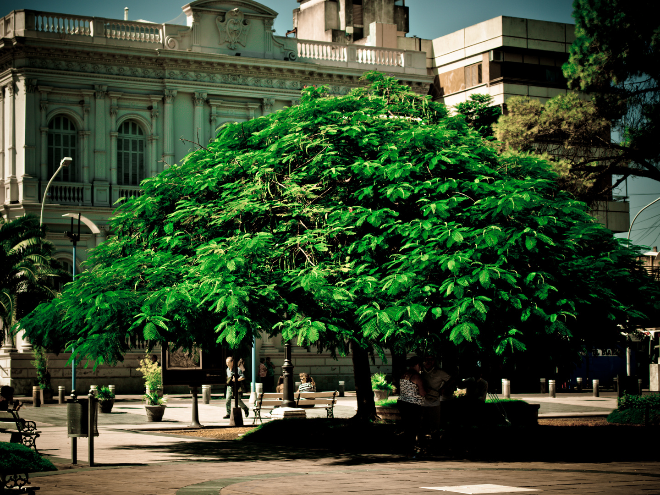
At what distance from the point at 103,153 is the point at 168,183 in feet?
76.7

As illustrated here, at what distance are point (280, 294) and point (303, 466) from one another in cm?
304

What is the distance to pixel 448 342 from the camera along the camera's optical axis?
14386mm

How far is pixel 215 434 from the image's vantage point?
1937 centimetres

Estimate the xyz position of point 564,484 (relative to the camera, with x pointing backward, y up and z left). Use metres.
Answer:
(-10.43, -2.95, -2.92)

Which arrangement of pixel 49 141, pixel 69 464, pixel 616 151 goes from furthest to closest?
pixel 49 141, pixel 616 151, pixel 69 464

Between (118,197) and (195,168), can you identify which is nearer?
(195,168)

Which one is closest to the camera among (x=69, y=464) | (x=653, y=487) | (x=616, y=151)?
(x=653, y=487)

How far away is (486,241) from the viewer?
13.2 m

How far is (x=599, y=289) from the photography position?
14.2 metres

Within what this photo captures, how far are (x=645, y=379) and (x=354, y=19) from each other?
2726 cm

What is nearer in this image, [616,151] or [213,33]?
[616,151]

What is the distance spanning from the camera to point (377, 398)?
2846 cm

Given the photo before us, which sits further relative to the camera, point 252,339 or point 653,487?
point 252,339

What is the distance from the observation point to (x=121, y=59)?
38.5 m

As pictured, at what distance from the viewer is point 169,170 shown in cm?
1770

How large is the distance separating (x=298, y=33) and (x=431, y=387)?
42870 millimetres

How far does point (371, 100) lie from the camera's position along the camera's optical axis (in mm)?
17176

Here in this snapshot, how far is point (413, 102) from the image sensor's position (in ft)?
58.4

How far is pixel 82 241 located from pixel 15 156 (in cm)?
483

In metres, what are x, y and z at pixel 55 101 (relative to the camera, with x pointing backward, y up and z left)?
(-37.80, 6.64, 12.53)

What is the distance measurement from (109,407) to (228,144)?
12.0 meters

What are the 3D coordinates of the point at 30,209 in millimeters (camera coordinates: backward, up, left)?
(-36720, 1698, 13274)
